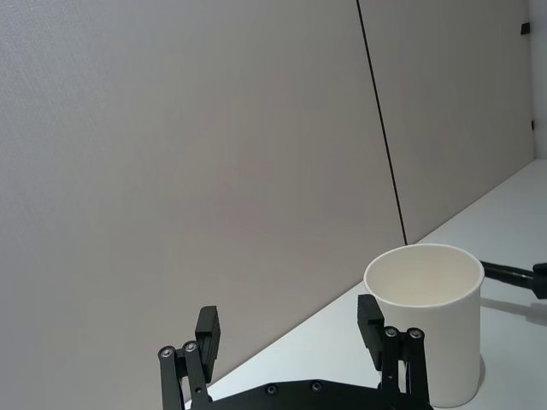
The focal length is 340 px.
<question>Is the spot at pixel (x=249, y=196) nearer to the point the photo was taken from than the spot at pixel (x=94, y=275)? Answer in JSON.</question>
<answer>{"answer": false}</answer>
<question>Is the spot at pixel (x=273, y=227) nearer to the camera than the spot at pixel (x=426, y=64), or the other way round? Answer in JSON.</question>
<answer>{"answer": "spot at pixel (x=273, y=227)"}</answer>
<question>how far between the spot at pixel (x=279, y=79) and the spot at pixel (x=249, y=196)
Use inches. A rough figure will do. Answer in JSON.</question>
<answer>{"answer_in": 5}</answer>
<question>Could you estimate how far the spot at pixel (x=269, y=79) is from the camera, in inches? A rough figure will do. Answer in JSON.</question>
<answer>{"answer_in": 14}</answer>
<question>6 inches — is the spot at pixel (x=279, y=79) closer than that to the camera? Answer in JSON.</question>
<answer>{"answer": false}</answer>
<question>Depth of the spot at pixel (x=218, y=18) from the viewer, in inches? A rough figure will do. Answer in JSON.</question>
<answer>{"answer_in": 13}</answer>
